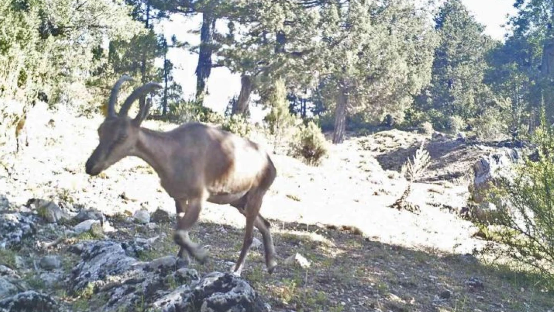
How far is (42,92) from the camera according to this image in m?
12.2

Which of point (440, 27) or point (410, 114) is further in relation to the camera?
point (440, 27)

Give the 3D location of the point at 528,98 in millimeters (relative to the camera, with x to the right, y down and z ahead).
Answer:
(16819, -3872, 34856)

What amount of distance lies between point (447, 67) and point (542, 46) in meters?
8.79

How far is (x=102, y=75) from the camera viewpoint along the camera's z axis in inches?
934

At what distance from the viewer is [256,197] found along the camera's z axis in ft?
17.0

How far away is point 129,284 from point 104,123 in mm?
1362

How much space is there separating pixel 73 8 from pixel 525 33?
4631 cm

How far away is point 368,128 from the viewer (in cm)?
4649

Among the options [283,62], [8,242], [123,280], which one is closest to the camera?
[123,280]

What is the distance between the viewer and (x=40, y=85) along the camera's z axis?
1030cm

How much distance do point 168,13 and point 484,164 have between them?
70.7 ft

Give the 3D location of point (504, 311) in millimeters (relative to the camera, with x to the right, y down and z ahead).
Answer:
(2784, 1903, 6361)

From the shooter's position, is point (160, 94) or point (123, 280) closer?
point (123, 280)

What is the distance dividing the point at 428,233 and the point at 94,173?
8521 mm

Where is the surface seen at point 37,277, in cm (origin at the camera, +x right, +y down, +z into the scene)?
(-215, 108, 465)

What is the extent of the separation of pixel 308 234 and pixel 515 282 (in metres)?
3.30

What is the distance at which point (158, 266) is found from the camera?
15.0ft

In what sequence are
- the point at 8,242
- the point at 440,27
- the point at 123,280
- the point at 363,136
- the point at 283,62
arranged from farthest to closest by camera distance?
the point at 440,27 > the point at 363,136 > the point at 283,62 > the point at 8,242 > the point at 123,280

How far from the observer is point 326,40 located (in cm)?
3031

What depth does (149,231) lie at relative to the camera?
7.09 metres

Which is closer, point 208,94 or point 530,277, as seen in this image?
point 530,277

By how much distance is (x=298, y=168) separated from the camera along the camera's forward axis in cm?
1630
